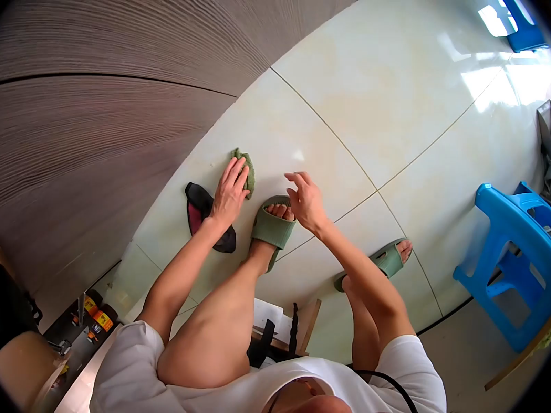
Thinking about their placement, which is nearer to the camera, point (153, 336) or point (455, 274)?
point (153, 336)

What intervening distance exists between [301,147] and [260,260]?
290mm

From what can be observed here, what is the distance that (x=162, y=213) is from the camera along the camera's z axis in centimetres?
63.6

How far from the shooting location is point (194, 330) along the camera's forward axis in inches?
8.19

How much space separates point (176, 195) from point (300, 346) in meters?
0.575

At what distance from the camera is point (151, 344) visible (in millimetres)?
180

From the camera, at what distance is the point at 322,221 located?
0.407m

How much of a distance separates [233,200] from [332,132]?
275mm

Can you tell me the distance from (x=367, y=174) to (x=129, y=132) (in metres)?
0.493

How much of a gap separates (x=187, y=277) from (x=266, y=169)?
31.3cm

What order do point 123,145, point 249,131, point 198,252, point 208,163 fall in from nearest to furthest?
point 123,145 → point 198,252 → point 249,131 → point 208,163

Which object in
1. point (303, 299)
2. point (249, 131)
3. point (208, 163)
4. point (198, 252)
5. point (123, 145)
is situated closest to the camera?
point (123, 145)

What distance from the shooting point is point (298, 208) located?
0.427 meters

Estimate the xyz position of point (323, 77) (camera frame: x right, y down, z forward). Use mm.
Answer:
(110, -286, 401)

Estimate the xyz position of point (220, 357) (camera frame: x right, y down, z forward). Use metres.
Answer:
(-0.059, 0.167, 0.184)

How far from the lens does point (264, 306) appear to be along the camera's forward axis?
0.569 m

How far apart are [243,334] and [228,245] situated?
0.361m

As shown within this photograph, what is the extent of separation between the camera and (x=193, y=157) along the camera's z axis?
54.1 cm

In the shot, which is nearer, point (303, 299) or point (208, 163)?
point (208, 163)

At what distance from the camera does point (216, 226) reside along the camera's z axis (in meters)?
0.446

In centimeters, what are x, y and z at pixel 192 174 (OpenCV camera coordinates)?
(-23.2, -8.9, 55.9)

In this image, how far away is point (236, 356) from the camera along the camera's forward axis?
20.9 centimetres

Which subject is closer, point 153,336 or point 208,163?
point 153,336
